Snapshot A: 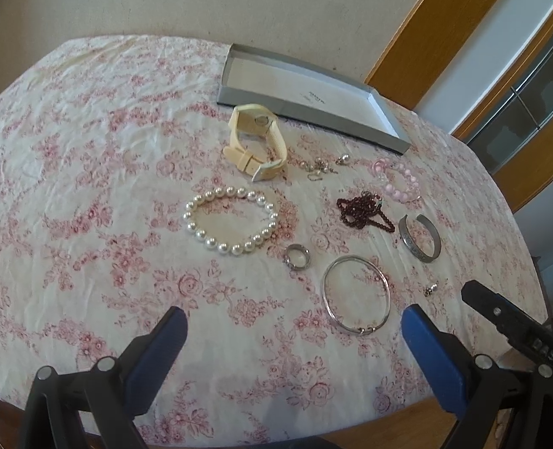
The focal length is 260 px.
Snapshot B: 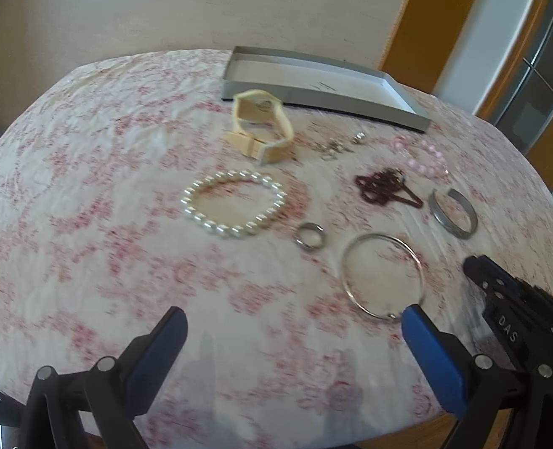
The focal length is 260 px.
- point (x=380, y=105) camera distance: 11.5 inches
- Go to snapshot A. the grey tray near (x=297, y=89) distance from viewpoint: 14.9 inches
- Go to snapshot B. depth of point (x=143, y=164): 8.0 inches
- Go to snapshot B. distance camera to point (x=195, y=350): 4.9 inches
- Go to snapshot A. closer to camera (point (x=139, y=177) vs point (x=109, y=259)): Point (x=109, y=259)
